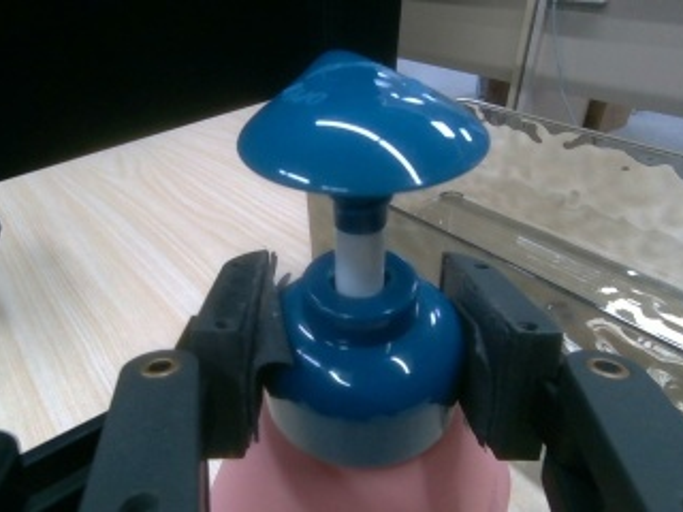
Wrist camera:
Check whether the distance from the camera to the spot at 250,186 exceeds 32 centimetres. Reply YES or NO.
YES.
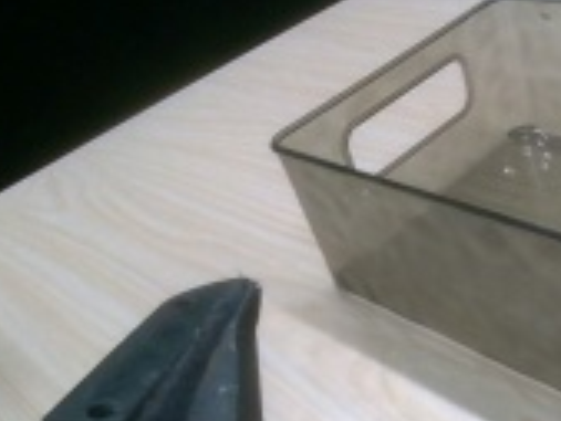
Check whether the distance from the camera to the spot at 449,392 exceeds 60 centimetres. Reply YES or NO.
NO.
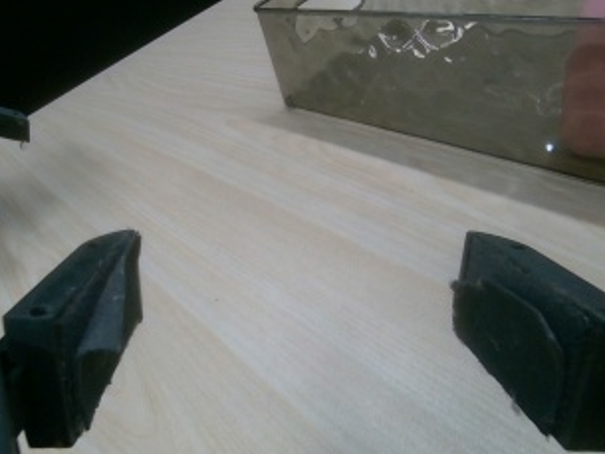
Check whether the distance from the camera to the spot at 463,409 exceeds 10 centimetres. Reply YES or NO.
YES.
